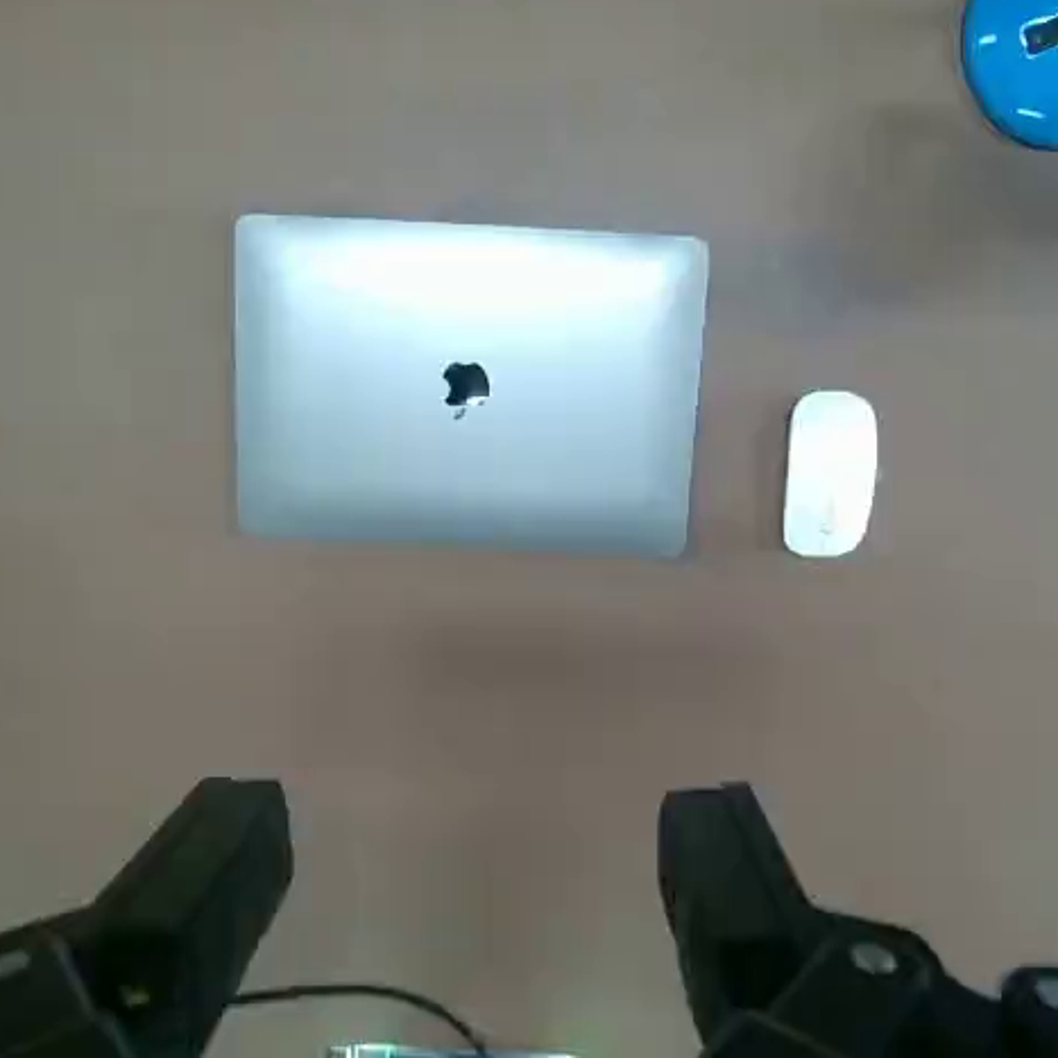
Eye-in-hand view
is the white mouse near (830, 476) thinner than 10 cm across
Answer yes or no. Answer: Yes
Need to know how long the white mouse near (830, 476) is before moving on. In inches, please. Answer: 4.4 in
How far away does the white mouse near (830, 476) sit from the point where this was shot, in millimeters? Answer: 585 mm
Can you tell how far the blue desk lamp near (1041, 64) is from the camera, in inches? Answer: 21.1 in
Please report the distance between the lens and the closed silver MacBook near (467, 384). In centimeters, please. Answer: 57.5 cm
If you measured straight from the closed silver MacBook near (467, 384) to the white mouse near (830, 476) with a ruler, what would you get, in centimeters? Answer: 24.9 cm
